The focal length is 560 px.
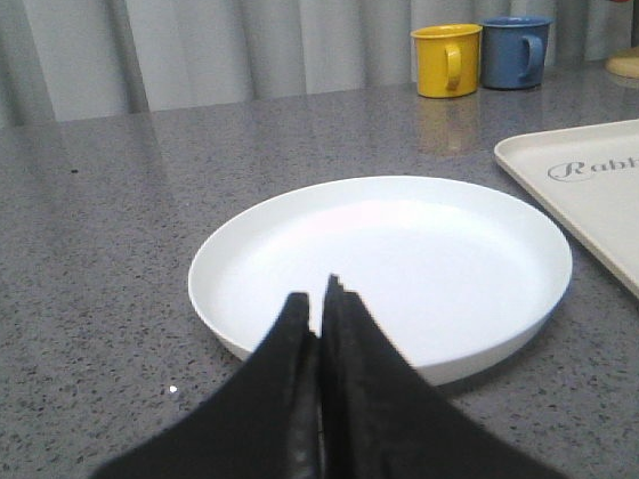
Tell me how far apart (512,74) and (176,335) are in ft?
1.608

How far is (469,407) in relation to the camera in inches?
8.17

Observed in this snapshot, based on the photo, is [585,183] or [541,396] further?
[585,183]

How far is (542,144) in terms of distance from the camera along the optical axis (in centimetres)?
42.7

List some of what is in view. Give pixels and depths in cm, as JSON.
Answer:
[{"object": "white plate", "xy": [417, 265], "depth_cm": 29.9}]

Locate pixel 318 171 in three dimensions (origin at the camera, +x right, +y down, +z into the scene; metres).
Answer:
(0.000, -0.055, 0.453)

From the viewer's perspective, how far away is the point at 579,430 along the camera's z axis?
19.3 centimetres

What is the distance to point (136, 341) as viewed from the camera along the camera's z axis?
10.60 inches

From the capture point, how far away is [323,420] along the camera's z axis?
105 millimetres

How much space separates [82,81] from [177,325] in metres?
0.526

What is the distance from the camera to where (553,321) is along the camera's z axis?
24.7 centimetres

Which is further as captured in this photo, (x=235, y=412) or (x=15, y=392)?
(x=15, y=392)

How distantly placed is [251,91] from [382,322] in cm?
52.2

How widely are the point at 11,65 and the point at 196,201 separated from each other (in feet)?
1.447

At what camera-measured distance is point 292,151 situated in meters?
0.505

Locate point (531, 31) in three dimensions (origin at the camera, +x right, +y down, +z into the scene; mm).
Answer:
(222, -218, 575)

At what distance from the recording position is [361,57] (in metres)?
0.696

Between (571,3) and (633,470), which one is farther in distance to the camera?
(571,3)
